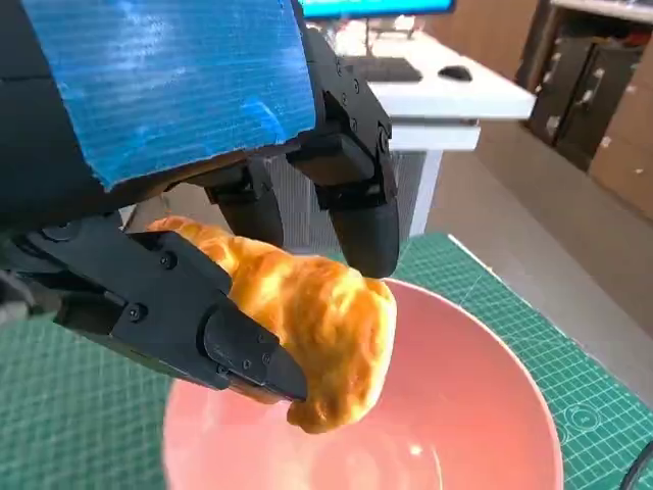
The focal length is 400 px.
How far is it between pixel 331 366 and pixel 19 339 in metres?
0.35

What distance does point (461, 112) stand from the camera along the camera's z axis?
3.366 ft

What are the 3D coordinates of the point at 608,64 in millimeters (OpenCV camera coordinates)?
(1506, -971, 2105)

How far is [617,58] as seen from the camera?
2053 millimetres

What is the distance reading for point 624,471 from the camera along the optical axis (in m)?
0.28

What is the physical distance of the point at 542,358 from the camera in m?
0.37

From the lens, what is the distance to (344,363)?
131 millimetres

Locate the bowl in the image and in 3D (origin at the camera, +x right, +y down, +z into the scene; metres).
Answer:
[490,430], at (0.100, 0.110, 0.240)

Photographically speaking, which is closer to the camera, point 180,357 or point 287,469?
point 180,357

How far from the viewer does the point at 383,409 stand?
296 millimetres

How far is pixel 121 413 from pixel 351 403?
9.51 inches

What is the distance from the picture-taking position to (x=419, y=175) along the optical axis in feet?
4.10

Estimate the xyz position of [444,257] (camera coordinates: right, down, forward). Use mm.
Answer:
(147, 12, 493)

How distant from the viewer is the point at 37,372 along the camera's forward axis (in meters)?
0.32

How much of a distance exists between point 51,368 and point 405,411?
287 mm

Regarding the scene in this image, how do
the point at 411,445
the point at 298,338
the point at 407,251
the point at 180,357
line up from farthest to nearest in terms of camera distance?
the point at 407,251, the point at 411,445, the point at 298,338, the point at 180,357

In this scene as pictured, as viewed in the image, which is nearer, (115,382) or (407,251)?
(115,382)

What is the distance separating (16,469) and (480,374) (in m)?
0.31
